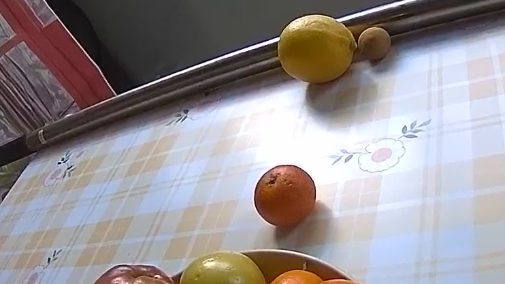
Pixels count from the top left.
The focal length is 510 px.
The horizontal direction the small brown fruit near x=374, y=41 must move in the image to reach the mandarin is left.
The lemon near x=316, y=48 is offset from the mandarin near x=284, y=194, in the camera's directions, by 24mm to the right, 113mm up and 89mm forward.
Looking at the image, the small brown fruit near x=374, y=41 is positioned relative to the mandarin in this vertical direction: up.
